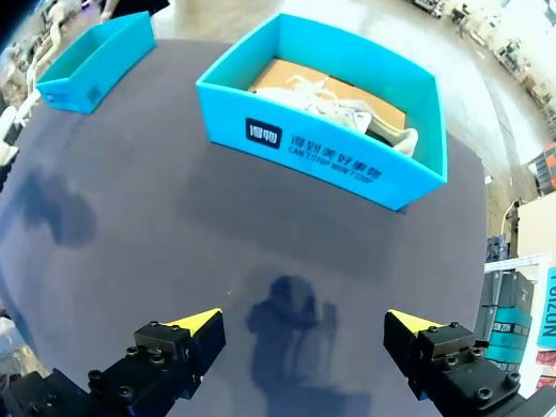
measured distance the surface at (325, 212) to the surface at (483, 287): 51.4 in
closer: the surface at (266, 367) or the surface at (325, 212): the surface at (266, 367)
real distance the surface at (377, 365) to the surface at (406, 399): 5.0 in
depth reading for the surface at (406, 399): 10.3 in
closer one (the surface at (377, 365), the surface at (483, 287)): the surface at (377, 365)
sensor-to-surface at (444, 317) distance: 12.6 in
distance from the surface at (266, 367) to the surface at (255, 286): 5.2 in
